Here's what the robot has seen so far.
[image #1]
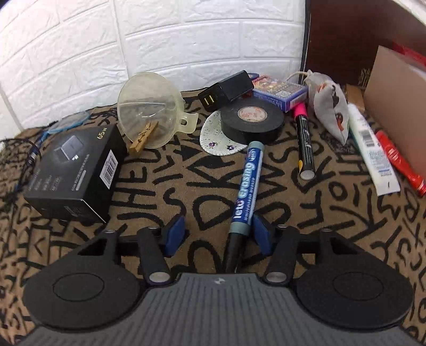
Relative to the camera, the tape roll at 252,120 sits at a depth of 21 cm.
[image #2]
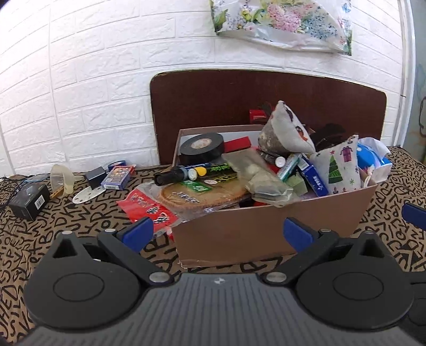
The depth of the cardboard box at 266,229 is 21 cm.
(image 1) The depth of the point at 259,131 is 20 cm.
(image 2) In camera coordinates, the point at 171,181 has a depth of 20 cm.
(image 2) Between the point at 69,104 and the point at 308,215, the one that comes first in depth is the point at 308,215.
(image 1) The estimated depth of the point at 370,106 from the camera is 25 cm.
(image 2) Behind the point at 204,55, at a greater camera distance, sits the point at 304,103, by 7 cm.
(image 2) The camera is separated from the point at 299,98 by 47 cm.
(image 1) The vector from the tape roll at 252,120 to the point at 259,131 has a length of 2 cm.
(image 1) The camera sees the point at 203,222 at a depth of 15 cm.
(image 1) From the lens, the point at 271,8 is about 23 cm away.
